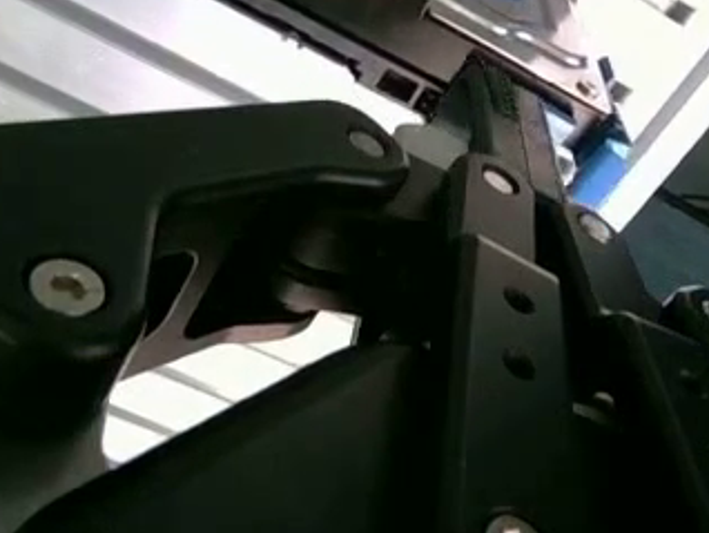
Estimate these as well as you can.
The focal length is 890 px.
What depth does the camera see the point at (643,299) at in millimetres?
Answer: Roughly 113 millimetres
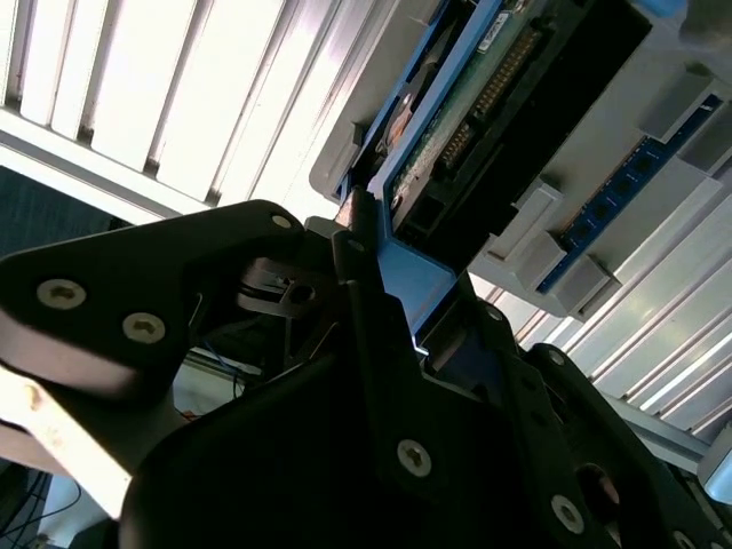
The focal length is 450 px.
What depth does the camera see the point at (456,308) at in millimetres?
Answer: Roughly 130 millimetres
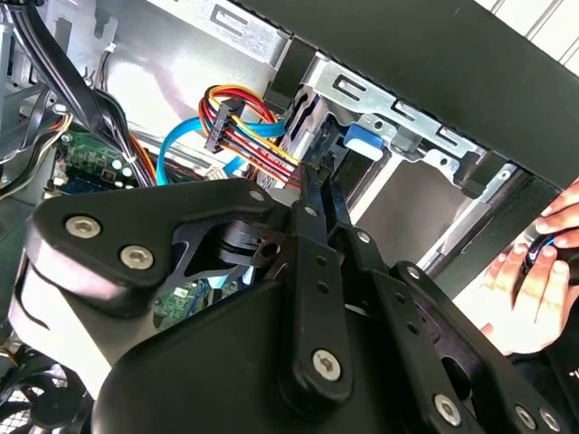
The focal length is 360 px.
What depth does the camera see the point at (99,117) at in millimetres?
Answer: Roughly 196 millimetres
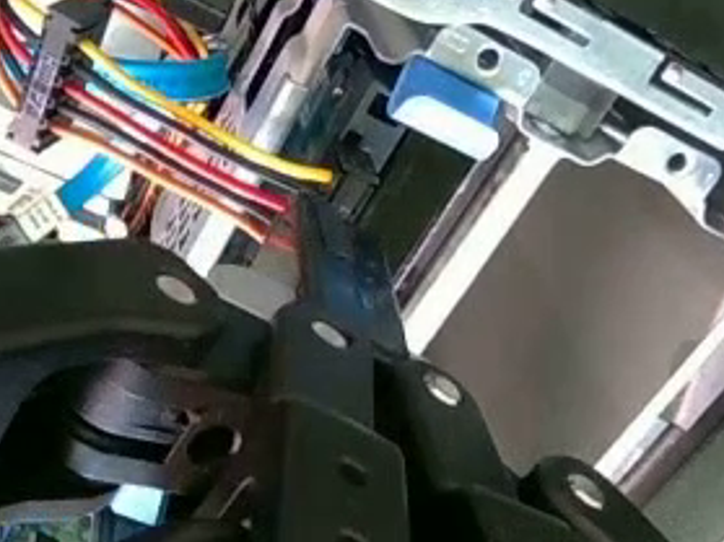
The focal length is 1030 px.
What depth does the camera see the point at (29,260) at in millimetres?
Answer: Roughly 101 millimetres
